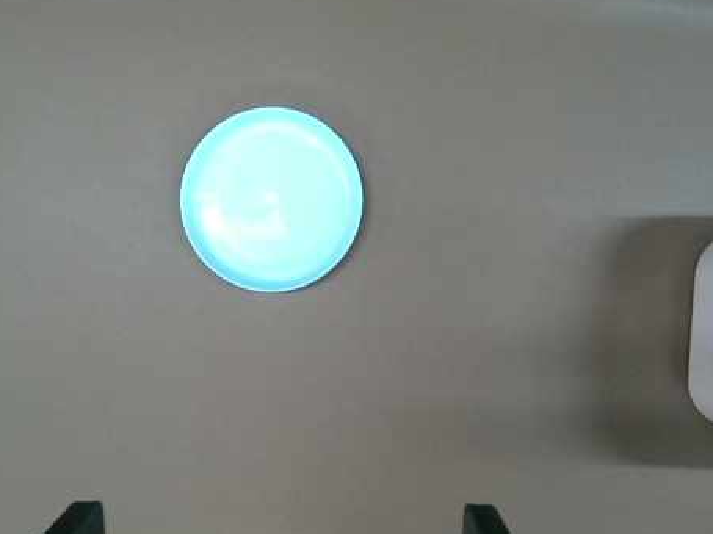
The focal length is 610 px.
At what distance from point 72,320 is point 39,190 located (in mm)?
143

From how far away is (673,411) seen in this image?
633 mm

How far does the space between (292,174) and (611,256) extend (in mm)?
336

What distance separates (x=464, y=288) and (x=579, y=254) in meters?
0.121

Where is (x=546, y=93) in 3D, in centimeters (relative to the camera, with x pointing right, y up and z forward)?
(19.0, 17.4, 63.5)

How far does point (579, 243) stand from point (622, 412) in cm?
18.1

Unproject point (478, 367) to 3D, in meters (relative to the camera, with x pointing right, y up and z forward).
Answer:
(0.126, -0.105, 0.633)

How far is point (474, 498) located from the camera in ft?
2.074

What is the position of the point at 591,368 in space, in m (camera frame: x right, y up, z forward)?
(0.242, -0.106, 0.634)

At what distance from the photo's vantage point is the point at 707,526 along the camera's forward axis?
2.076 ft

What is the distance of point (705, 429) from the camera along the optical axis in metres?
0.633

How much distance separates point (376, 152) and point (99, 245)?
0.308 metres

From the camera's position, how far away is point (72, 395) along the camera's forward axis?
2.071ft

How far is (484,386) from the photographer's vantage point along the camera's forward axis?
633 mm

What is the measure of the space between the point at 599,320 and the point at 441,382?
17.4 cm

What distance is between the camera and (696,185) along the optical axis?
2.083 ft

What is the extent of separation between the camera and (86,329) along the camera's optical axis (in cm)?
63.2

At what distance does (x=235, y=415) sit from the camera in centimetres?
63.2
